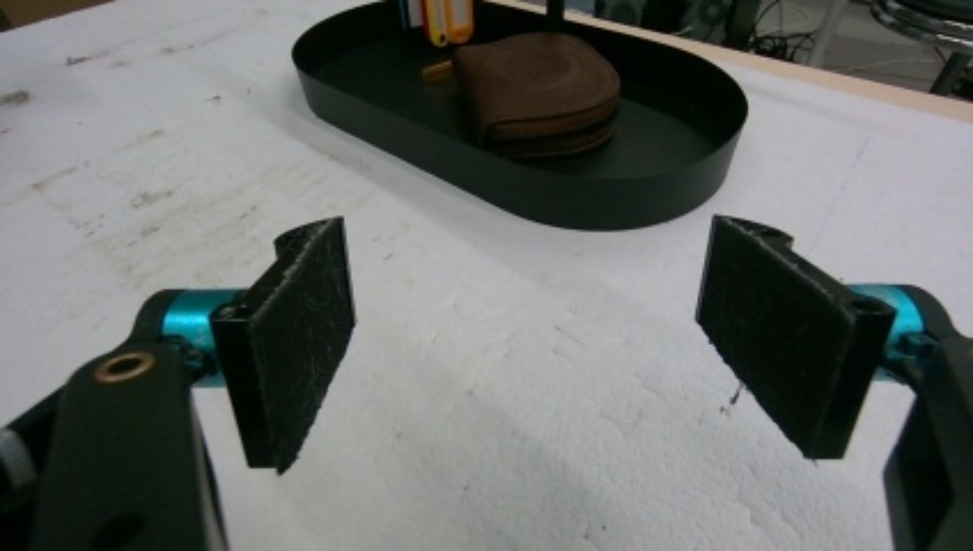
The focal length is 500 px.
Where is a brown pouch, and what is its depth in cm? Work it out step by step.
Location: (535, 79)
Edge pixels: (467, 105), (617, 84)
Apparent span = √((617 − 467)² + (105 − 84)²) = 151 px
Real span ≈ 8.2 cm
Distance = focal length × real span / apparent span = 500 × 8.2 / 151 = 27.2 cm
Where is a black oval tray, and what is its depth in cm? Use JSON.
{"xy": [627, 187], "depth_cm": 21.3}
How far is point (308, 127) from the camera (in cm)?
31.3
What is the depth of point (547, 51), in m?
0.302
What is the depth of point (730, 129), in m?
0.264
